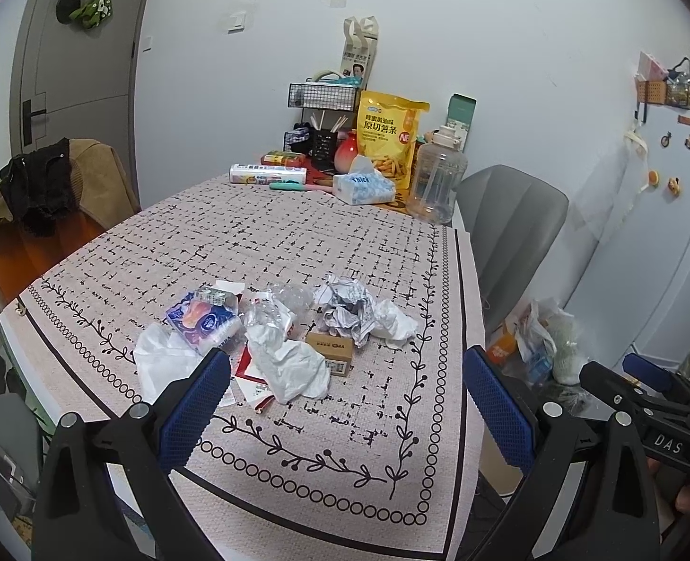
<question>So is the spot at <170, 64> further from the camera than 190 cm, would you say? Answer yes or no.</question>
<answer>No</answer>
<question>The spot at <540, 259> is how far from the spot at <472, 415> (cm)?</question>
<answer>59.0 cm</answer>
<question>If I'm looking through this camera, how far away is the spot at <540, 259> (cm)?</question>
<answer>65.3 cm</answer>
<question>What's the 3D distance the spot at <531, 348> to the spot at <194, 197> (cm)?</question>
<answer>128.7 cm</answer>
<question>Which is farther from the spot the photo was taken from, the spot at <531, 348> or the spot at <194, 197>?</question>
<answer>The spot at <531, 348></answer>
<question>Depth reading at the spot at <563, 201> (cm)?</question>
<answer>64.8 cm</answer>
